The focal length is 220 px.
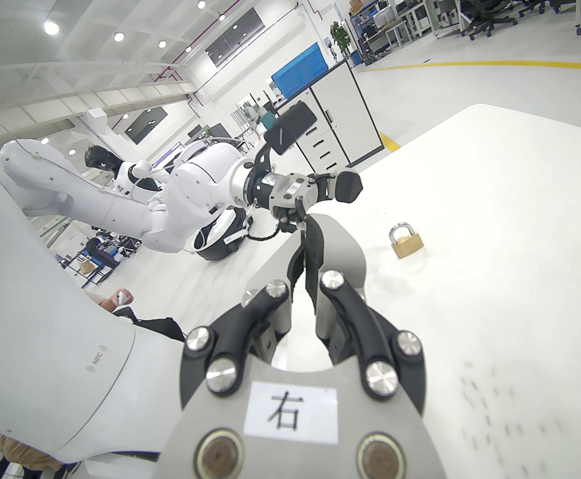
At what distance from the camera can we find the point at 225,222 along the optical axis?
2.236 meters

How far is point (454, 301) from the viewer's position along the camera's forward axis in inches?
10.46

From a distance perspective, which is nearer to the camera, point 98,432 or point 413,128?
point 98,432

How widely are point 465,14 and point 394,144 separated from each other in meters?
3.152

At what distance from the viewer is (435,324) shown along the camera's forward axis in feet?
0.856

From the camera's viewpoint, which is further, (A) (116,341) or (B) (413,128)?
(B) (413,128)

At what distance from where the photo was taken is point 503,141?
39.1 cm

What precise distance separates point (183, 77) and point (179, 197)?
700.5 centimetres

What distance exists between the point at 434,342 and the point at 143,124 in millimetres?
7102

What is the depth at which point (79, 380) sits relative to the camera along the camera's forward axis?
0.864ft

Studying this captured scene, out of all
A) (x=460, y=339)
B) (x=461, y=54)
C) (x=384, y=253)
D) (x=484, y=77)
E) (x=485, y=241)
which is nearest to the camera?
(x=460, y=339)

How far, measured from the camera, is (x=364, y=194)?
21.78 inches

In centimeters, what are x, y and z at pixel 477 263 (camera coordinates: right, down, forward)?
(24.0, 4.8, 28.0)

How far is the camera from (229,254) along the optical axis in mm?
2359

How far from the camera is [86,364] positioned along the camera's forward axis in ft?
0.912

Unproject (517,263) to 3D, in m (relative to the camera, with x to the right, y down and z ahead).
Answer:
(0.268, 0.045, 0.251)

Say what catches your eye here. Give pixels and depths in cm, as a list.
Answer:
- small brass padlock (405, 241): 34.0 cm
- white cabinet (336, 122): 198.8 cm

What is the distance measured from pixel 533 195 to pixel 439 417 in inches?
12.54
